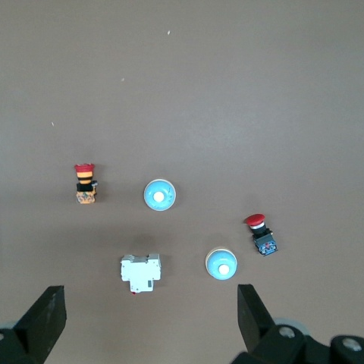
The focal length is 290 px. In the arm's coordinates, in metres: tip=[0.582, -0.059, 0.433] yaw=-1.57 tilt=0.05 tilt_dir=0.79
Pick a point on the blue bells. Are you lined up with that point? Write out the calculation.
Blue bells: pixel (160, 195)
Going straight down, the gripper lands at: (170, 197)
Offset right in the image: about -0.019 m
Offset up in the image: about 0.004 m
Image right, in the arm's axes = (cos(yaw), sin(yaw)) = (cos(-1.57), sin(-1.57)) = (0.001, -1.000)
Image up, in the arm's axes = (-sin(yaw), cos(yaw)) = (1.000, 0.001)
Move = offset right * image right + offset up * image up = -0.019 * (0.001, -1.000) + 0.004 * (1.000, 0.001) = (0.004, 0.019) m
Target = tip + move = (0.582, -0.059) + (0.004, 0.019) = (0.586, -0.040) m
Length of the move = sqrt(0.004^2 + 0.019^2) = 0.019 m
Lined up (within 0.02 m)? 0.019 < 0.02, so yes
